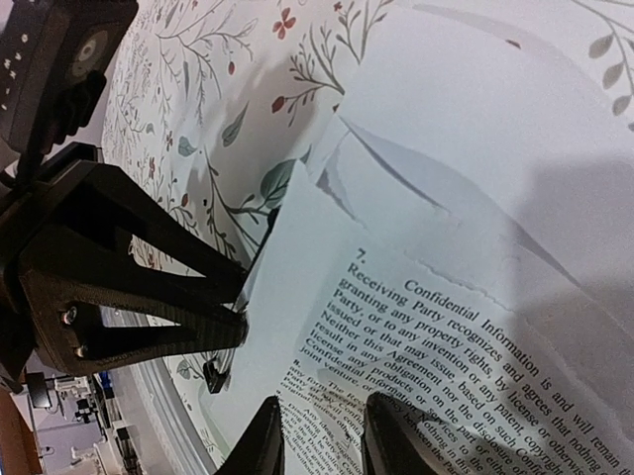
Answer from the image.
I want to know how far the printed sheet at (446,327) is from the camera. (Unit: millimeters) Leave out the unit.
73

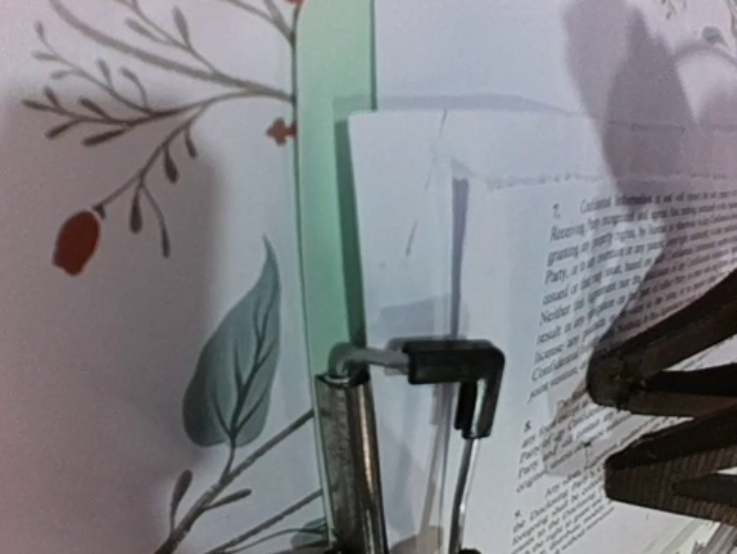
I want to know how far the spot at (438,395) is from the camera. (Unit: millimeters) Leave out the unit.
90

